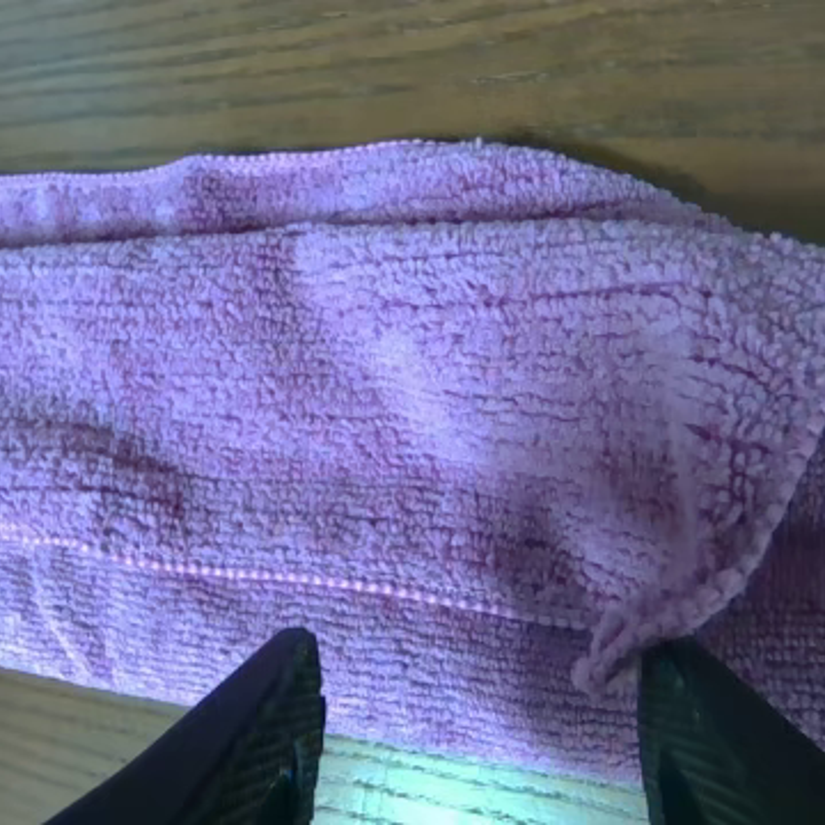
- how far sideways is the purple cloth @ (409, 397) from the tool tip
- left: 0.4 inches
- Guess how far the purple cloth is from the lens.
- about 5.2 inches
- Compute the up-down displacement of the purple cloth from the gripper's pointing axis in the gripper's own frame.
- up: 0.7 inches
